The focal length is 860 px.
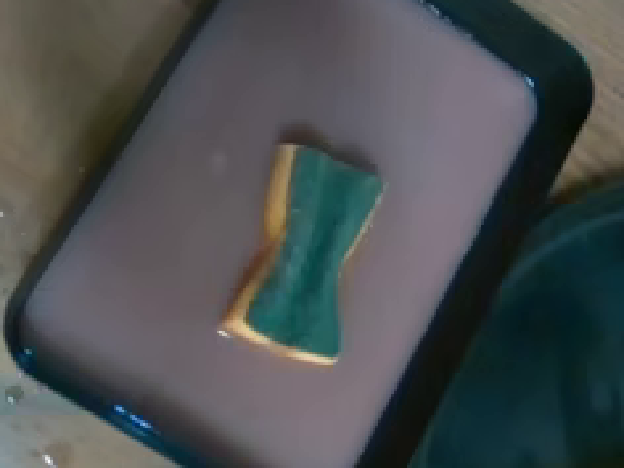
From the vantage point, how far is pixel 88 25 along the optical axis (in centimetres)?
39.5

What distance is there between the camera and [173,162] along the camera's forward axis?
40.1cm

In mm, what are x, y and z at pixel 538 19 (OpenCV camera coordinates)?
(118, -114, 488)

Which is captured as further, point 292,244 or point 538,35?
point 538,35

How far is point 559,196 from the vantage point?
18.96 inches

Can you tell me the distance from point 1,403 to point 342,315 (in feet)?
0.545

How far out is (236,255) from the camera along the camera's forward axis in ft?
1.335

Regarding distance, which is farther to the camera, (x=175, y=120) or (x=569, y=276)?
(x=569, y=276)

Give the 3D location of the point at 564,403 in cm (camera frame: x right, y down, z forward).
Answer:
(12.6, 8.7, 46.1)

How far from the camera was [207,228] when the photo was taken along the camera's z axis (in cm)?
40.3

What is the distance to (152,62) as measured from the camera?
0.405 meters

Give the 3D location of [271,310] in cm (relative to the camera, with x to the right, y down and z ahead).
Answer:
(-2.0, 3.5, 38.9)

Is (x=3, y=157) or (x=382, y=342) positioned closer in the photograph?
(x=3, y=157)

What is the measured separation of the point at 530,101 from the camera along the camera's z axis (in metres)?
0.477

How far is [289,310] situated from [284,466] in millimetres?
75

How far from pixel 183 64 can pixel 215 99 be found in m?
0.022

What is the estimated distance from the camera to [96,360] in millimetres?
377

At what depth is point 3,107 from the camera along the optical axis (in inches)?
14.80

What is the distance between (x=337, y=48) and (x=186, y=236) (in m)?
0.124

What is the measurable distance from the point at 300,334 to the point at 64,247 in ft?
0.374

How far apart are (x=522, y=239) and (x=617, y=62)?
0.129 m
